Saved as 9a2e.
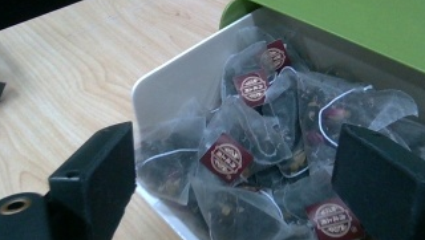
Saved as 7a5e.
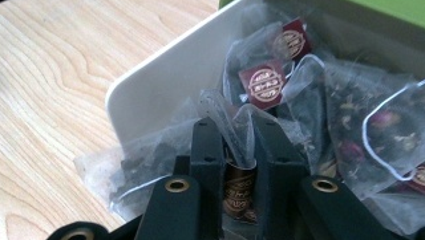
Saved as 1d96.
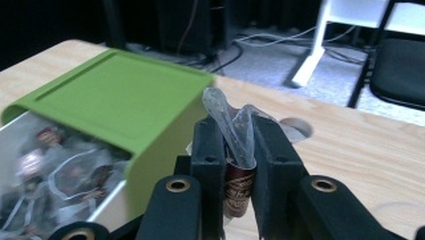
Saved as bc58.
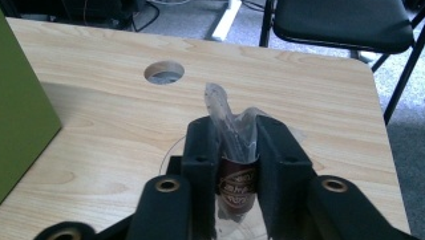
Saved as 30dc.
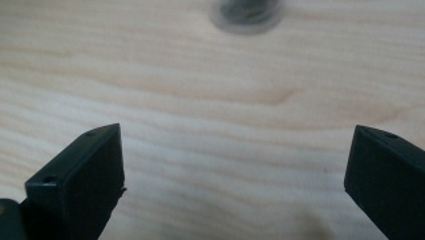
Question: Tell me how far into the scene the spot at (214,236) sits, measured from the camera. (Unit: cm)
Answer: From the viewpoint of this photo, the spot at (214,236) is 11.0 cm away.

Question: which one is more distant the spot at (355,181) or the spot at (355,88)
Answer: Ranking the spot at (355,181) and the spot at (355,88) by depth, the farther comes out as the spot at (355,88).

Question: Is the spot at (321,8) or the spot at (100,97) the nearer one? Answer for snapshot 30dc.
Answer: Between the spot at (321,8) and the spot at (100,97), the one closer to the camera is the spot at (100,97).

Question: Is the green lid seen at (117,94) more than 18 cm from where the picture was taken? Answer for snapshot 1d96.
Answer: Yep.

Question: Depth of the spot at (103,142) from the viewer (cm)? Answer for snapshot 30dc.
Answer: The camera sees the spot at (103,142) at a depth of 7.9 cm.

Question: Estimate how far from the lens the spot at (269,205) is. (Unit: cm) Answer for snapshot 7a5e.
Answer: The camera depth at the spot at (269,205) is 7.7 cm.

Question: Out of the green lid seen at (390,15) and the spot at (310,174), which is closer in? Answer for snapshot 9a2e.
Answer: Looking at the green lid seen at (390,15) and the spot at (310,174), what sits nearer the lens is the spot at (310,174).

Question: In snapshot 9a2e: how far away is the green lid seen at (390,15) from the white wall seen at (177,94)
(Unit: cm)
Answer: The 3D distance between the white wall seen at (177,94) and the green lid seen at (390,15) comes to 13.3 cm.

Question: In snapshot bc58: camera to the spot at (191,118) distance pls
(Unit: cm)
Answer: The picture puts the spot at (191,118) at a depth of 30.2 cm.

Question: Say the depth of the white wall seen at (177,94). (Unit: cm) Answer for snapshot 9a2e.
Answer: The z-distance from the camera to the white wall seen at (177,94) is 17.2 cm.

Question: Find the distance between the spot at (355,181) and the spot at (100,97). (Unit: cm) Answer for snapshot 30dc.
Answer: In the real scene, the spot at (355,181) and the spot at (100,97) are separated by 12.6 cm, point to point.

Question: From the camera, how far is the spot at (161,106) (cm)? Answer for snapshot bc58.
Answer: The camera depth at the spot at (161,106) is 31.5 cm.

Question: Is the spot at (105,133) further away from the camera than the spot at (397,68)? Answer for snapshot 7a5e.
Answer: Yep.

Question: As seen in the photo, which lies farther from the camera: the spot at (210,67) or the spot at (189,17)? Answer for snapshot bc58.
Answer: Out of the spot at (210,67) and the spot at (189,17), the one further from the camera is the spot at (189,17).

